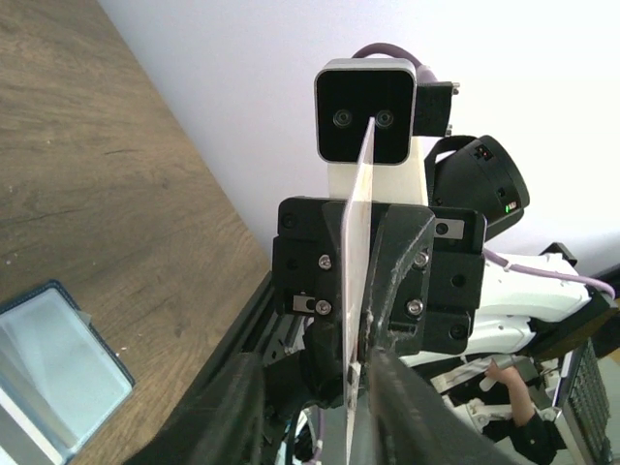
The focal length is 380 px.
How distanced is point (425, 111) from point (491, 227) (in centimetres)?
13.7

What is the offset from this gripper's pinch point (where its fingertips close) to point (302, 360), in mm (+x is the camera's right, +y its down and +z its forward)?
(-13, 105, 330)

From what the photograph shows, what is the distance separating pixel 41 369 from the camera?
0.773 ft

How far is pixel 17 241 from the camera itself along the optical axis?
28.1 cm

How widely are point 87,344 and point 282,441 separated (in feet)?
0.81

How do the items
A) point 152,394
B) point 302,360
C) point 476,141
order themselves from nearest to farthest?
point 476,141 → point 152,394 → point 302,360

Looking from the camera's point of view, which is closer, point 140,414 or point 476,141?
point 476,141

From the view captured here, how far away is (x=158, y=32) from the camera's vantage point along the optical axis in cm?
66.4

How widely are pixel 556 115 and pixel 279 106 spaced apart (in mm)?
462

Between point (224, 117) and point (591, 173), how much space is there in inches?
25.24

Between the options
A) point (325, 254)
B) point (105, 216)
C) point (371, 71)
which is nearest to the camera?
point (371, 71)

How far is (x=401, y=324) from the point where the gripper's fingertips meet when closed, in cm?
7.6

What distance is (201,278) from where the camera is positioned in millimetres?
470

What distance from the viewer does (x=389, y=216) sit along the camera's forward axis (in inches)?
6.22

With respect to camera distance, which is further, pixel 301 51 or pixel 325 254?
pixel 301 51

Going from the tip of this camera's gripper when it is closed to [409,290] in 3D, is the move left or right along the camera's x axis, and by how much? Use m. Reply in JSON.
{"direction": "right", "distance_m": 0.040}

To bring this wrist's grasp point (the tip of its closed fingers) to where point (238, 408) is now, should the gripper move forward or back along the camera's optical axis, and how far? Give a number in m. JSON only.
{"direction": "back", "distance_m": 0.021}

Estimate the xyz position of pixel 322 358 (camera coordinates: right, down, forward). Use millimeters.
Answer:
(8, 129, 396)

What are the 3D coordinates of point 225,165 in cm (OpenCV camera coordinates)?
(-16.6, -13.2, 70.7)

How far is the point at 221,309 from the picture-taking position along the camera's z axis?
1.556 feet

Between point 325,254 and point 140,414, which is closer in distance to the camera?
point 325,254

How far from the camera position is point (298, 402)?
1.375 ft

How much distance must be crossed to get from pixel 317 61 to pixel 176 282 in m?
0.44

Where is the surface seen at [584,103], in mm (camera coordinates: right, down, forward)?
(435, -213, 602)

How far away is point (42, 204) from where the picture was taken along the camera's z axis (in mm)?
317

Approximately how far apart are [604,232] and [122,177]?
2.508 feet

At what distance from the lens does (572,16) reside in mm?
571
